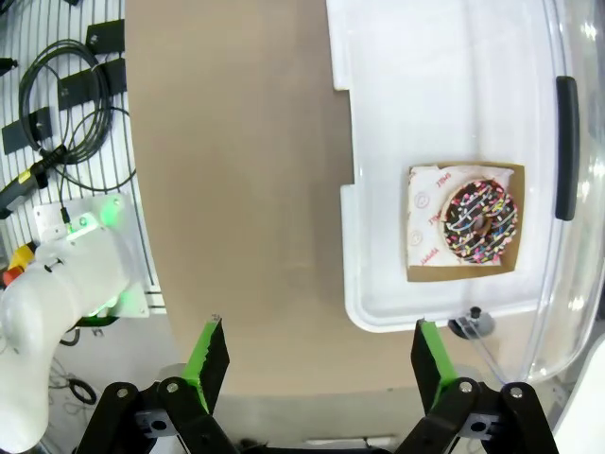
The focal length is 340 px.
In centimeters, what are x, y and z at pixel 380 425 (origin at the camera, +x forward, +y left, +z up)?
(157.2, -40.4, -99.3)

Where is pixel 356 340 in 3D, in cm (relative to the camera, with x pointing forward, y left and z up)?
(43.6, -7.1, -14.0)

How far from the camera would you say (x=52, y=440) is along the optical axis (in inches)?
79.18

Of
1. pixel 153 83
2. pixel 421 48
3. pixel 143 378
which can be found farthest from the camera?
pixel 143 378

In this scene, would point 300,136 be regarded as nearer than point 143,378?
Yes

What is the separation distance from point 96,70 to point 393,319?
0.59 m

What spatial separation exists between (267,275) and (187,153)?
0.566 ft

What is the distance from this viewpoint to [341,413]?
1.55 meters

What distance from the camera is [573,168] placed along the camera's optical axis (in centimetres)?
16.3

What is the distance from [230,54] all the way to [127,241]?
385mm

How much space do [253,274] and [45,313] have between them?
28.8 centimetres

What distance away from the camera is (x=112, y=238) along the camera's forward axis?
1.754 ft

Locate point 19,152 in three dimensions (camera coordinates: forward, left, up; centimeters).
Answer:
(50.7, 57.3, 16.6)

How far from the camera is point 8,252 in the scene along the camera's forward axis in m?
0.57

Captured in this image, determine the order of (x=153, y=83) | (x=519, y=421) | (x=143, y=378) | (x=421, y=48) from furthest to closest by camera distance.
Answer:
(x=143, y=378), (x=153, y=83), (x=421, y=48), (x=519, y=421)

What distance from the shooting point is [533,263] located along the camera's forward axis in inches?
14.97

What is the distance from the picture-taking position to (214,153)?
14.53 inches

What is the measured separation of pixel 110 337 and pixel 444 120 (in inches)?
73.62

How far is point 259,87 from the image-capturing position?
1.131 feet

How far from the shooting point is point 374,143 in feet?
1.15

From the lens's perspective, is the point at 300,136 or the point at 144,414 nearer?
the point at 144,414

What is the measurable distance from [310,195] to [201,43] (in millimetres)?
214

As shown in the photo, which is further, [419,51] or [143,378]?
[143,378]
